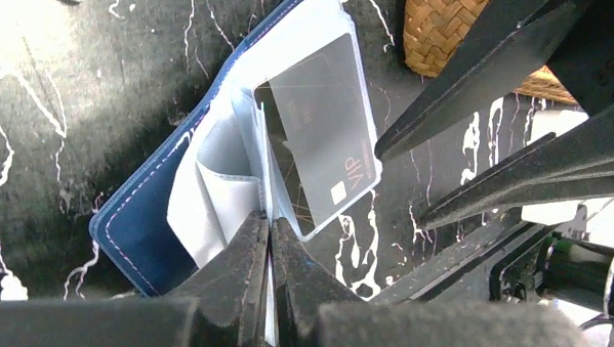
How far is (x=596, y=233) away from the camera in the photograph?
57.0 cm

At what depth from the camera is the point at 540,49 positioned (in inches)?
6.39

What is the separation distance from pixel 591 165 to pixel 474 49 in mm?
49

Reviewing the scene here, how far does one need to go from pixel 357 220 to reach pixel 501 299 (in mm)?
218

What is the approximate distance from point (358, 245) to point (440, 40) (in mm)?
129

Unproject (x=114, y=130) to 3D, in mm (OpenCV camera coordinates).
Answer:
(-76, -17, 169)

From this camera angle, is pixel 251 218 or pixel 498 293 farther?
pixel 498 293

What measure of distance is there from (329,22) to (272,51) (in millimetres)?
34

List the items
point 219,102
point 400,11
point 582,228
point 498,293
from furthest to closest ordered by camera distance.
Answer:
point 582,228 > point 498,293 > point 400,11 > point 219,102

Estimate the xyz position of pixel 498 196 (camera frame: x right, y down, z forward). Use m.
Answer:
(0.061, 0.007, 0.145)

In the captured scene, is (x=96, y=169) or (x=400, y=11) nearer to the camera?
(x=96, y=169)

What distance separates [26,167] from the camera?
15.0 centimetres

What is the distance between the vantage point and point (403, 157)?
295 mm

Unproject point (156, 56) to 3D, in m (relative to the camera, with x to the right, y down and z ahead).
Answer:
(-0.062, -0.048, 0.177)

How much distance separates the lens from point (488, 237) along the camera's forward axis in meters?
0.40

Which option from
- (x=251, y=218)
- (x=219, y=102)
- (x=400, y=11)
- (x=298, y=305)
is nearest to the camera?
(x=298, y=305)

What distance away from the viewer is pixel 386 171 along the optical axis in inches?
11.26

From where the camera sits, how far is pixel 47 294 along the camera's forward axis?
0.16m

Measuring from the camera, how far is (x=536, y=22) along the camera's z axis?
13.7 cm

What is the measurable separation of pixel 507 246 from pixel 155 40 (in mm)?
365

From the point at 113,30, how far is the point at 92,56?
13mm

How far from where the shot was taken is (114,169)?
0.562 feet

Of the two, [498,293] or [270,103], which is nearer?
[270,103]
